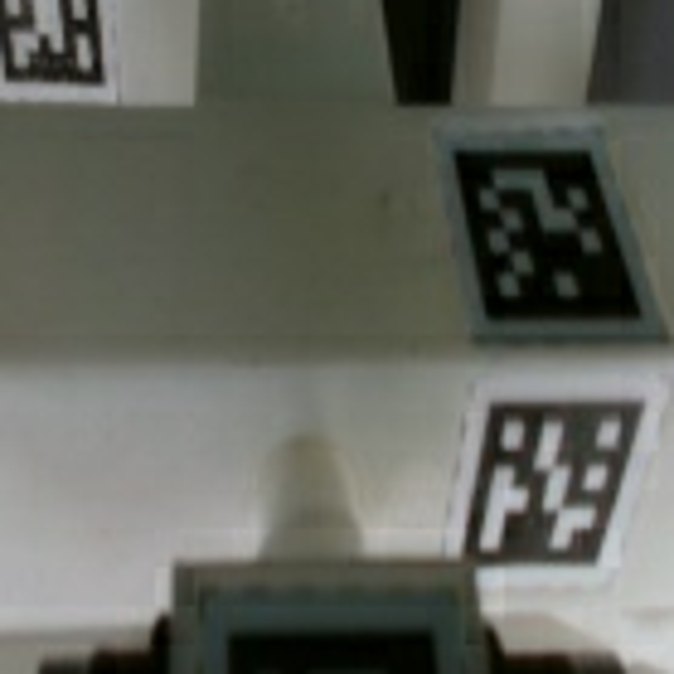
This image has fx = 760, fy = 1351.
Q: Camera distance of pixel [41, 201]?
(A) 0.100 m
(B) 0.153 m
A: A
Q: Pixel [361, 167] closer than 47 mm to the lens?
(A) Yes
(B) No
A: B
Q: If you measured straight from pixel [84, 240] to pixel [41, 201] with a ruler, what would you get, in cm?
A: 0.8 cm
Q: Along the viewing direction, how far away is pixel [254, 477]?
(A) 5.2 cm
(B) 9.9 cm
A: B
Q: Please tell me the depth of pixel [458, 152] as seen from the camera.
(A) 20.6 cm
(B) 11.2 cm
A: B
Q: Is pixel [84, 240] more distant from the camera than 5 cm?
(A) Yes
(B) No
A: A
